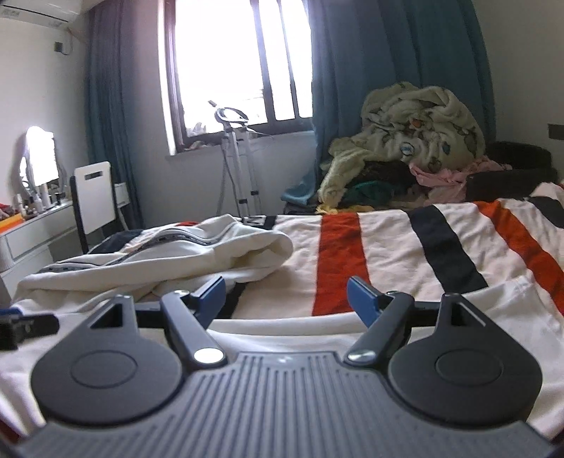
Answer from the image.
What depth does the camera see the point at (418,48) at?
about 4.5 feet
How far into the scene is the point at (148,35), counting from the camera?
about 5.0 feet
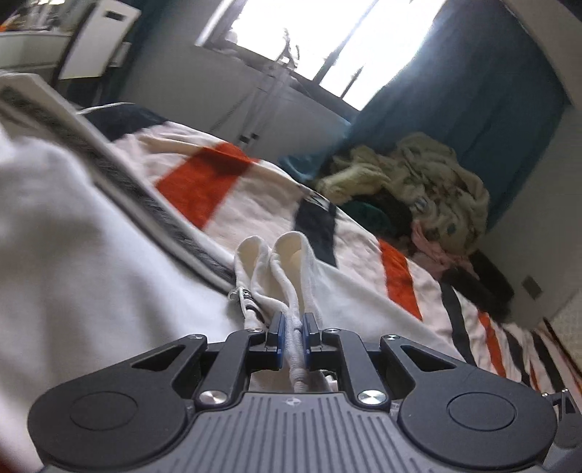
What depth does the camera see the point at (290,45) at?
about 3.6 feet
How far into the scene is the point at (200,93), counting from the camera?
about 4.4 feet
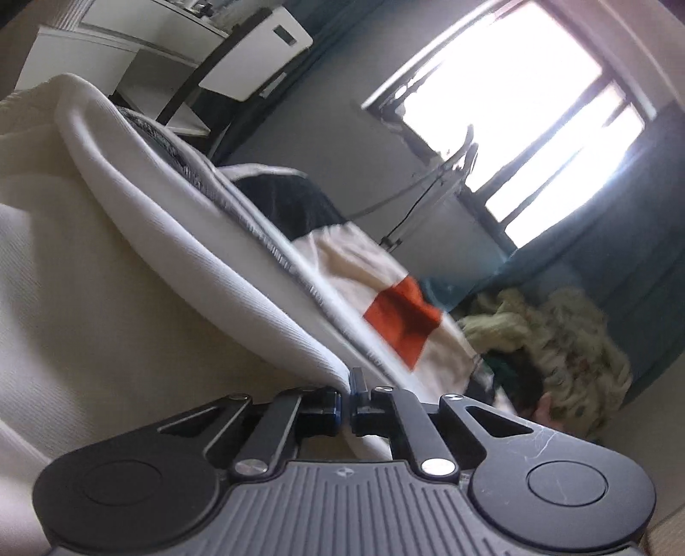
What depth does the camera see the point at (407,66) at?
about 4.3 feet
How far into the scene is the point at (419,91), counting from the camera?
about 4.6 feet
